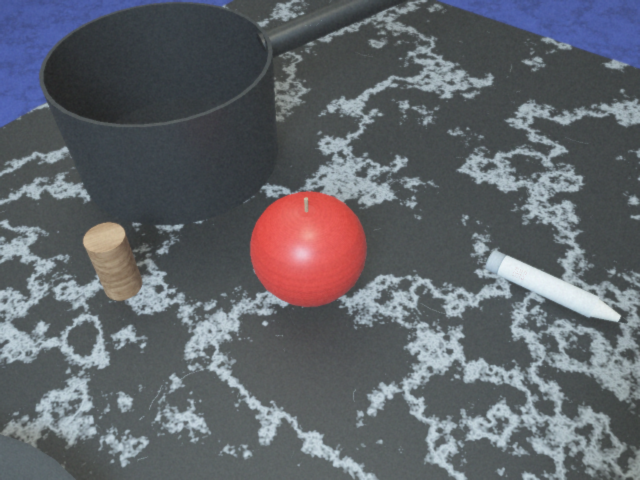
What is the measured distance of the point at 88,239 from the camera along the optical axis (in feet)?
1.32

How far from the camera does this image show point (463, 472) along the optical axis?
34.6cm

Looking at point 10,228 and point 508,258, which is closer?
point 508,258

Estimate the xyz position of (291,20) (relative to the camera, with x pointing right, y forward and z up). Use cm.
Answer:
(-2.2, 48.9, 17.1)

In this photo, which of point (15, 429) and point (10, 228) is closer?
point (15, 429)

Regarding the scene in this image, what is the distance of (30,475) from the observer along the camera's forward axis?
1.079ft

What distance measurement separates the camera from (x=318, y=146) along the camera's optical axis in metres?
0.54

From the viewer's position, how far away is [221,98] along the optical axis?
580mm

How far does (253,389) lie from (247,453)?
40mm

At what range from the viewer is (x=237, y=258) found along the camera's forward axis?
0.46 metres

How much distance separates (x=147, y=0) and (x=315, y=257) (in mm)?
2598

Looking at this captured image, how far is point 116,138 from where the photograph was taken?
416 mm

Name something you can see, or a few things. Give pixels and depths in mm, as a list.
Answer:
- cylinder (113,260): 402 mm

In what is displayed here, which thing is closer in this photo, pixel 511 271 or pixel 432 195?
pixel 511 271

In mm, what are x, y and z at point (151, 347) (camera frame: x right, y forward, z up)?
(-109, 405, -69)

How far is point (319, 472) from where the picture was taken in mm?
347

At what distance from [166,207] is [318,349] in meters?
0.16

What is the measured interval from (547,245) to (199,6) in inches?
13.25
